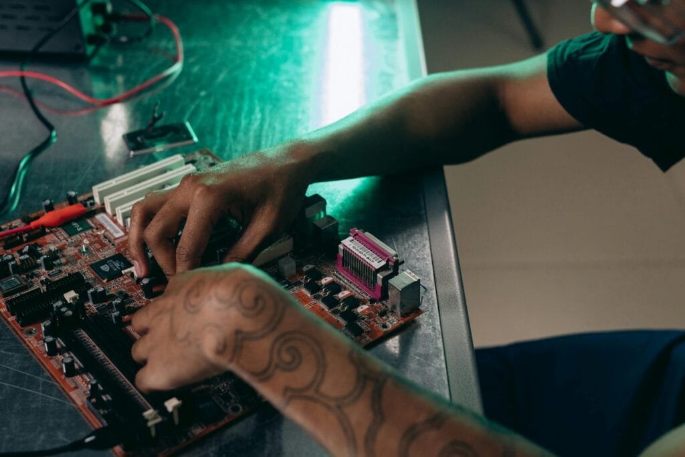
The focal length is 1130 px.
- What's the depth to the white plastic connector at (136, 176), in millimeters? Digits only.
= 924
- How much does the integrated circuit chip at (110, 267) measure along its longest side, in millimeters? Digits only.
= 28
- If you measured straight from the white plastic connector at (136, 176) to the integrated circuit chip at (110, 267) with a ruler, what would you get, in millimeters? Digits only.
= 109
- What does the white plastic connector at (136, 176) measure lengthwise, in millimeters? Digits only.
= 80
